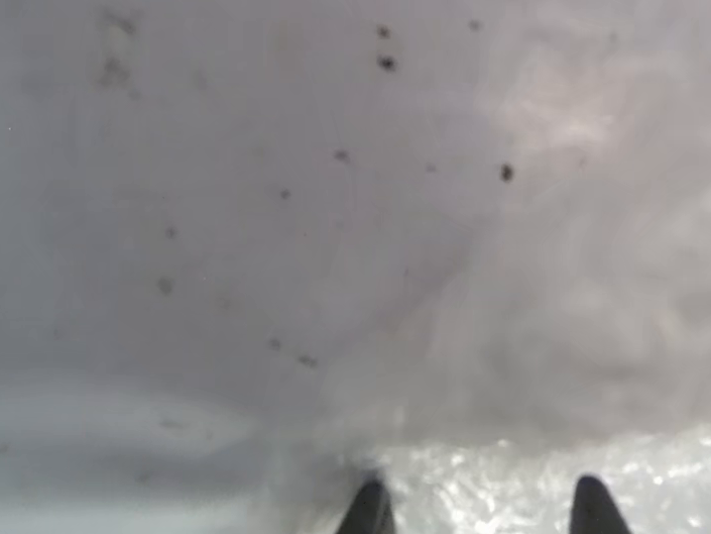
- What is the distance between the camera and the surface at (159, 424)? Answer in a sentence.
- The z-distance from the camera to the surface at (159, 424) is 0.090 m.
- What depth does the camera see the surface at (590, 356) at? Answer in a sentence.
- The camera depth at the surface at (590, 356) is 0.090 m.
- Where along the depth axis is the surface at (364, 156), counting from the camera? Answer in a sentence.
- The camera depth at the surface at (364, 156) is 0.067 m.
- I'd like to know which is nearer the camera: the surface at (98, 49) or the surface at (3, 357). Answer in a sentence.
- Checking the surface at (98, 49) against the surface at (3, 357), the one with less depth is the surface at (98, 49).
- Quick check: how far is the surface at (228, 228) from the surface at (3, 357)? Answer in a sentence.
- The segment joining the surface at (228, 228) and the surface at (3, 357) has a length of 0.027 m.
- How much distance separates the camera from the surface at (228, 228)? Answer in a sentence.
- The depth of the surface at (228, 228) is 0.072 m.
